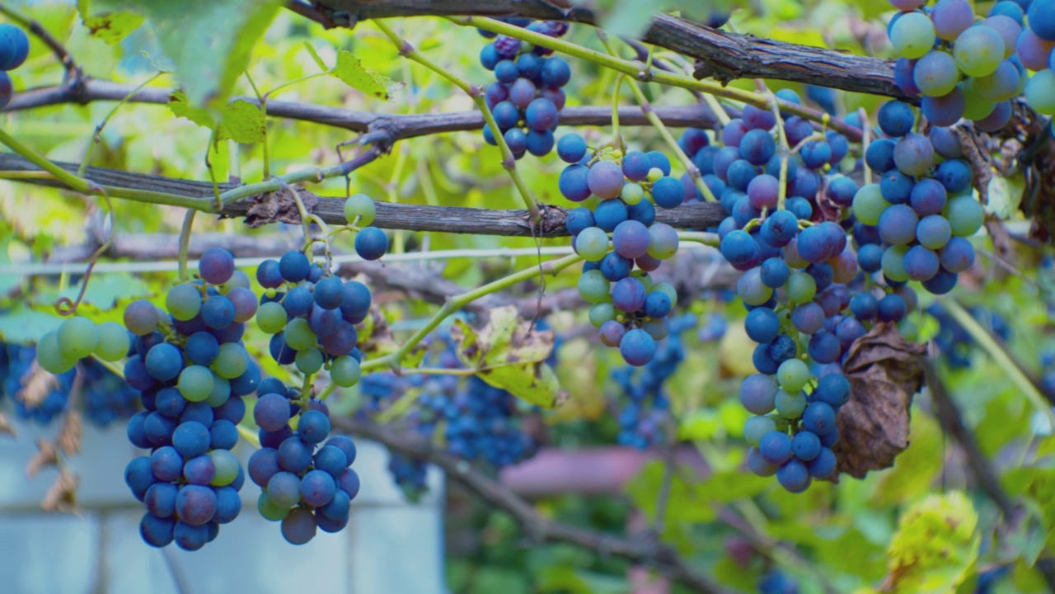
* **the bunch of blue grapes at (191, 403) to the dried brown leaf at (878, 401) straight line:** 31.6 cm
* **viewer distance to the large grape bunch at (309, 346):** 50.5 cm
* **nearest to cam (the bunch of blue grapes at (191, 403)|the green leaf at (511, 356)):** the bunch of blue grapes
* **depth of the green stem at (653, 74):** 55.6 cm
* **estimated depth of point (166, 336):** 50.5 cm
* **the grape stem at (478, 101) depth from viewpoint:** 54.5 cm
